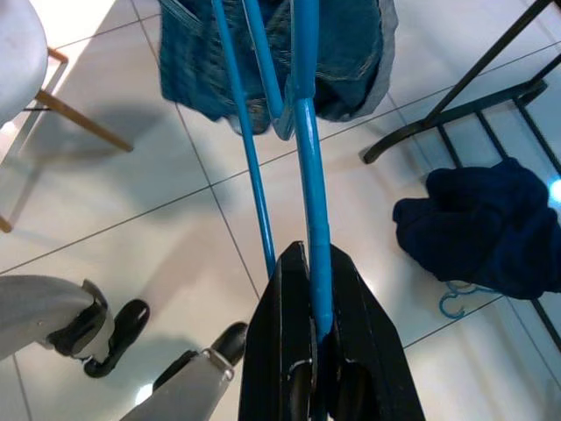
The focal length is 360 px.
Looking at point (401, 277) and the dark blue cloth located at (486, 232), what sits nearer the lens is the dark blue cloth located at (486, 232).
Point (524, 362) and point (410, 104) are 26 inches apart.
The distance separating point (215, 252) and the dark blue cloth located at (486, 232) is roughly 23 inches.
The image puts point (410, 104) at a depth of 36 inches.
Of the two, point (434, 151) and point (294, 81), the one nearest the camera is point (294, 81).
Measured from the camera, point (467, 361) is 32 inches away.
